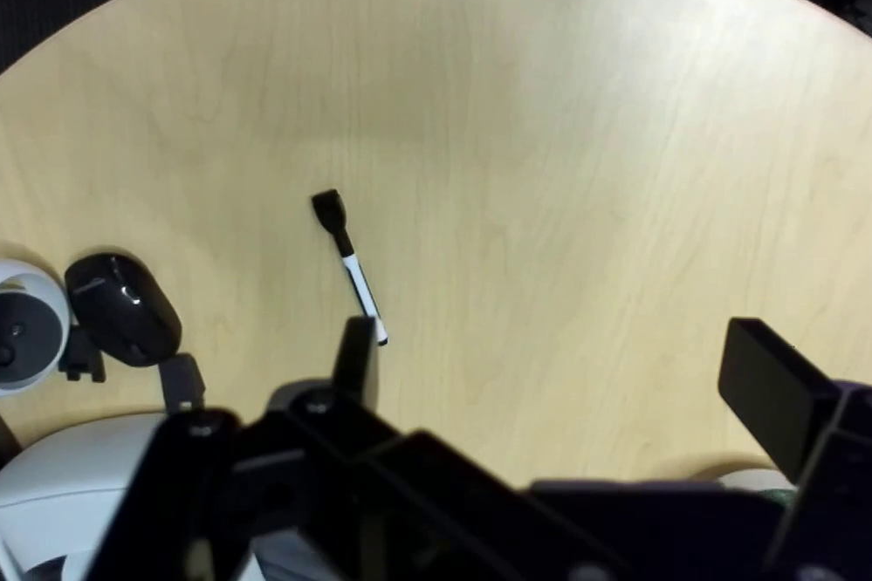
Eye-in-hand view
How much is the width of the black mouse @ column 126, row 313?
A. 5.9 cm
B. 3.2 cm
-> A
